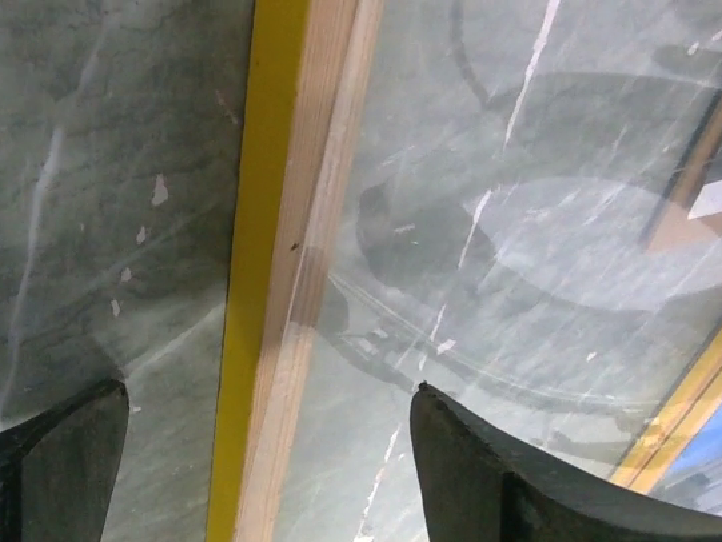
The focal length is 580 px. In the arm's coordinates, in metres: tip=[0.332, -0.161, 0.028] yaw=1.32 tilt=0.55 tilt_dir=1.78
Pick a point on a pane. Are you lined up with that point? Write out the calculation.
Pane: pixel (599, 166)
Spot straight below the gripper: (242, 360)
Error right in the picture ≈ 0.134 m
Error up in the picture ≈ 0.030 m
Picture right, in the arm's axes = (cos(yaw), sin(yaw)) = (cos(1.32), sin(1.32)) = (0.248, 0.969)
Picture up, in the arm's axes = (-sin(yaw), cos(yaw)) = (-0.969, 0.248)
Move = error right · picture right + error up · picture up = 0.134 · (0.248, 0.969) + 0.030 · (-0.969, 0.248) = (0.004, 0.137) m
New position = tip + move = (0.332, -0.161) + (0.004, 0.137) = (0.336, -0.024) m
Length of the move = √(0.004² + 0.137²) = 0.137 m
Lined up (within 0.02 m)? 0.137 ≥ 0.02, so no
